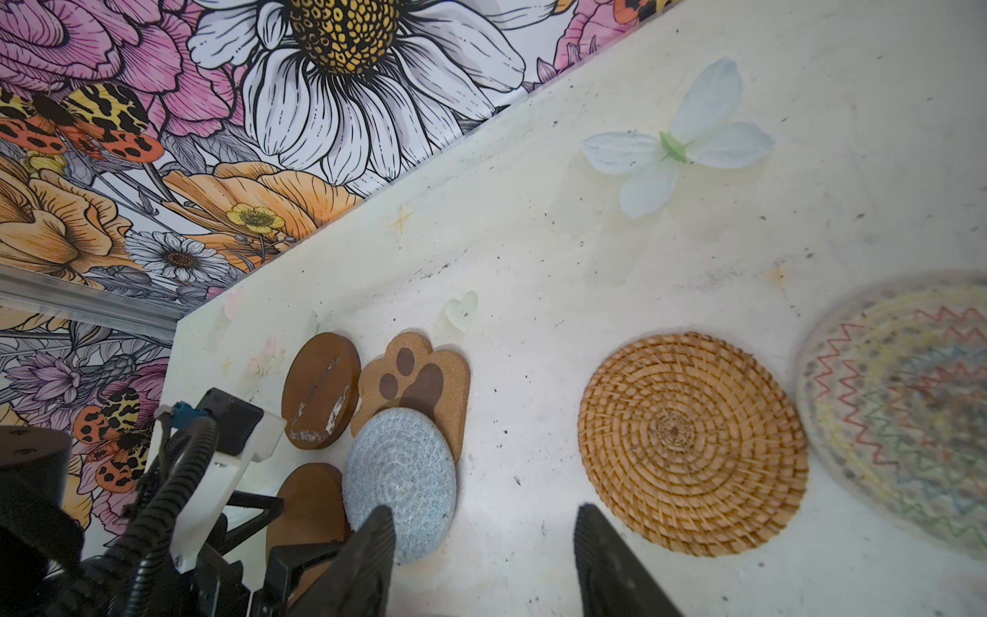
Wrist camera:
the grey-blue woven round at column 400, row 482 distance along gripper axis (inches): 4.9
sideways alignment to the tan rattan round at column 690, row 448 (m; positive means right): +0.113
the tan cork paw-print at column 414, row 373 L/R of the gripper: left
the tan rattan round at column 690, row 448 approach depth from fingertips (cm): 7.5
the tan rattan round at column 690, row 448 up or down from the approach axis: down
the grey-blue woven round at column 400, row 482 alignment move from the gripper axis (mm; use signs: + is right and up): [-61, -130]
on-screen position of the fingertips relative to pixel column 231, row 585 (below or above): above
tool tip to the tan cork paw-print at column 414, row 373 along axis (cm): 18.5
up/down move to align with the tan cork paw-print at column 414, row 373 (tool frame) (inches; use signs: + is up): -3.1
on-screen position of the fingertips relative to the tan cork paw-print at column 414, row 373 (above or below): below
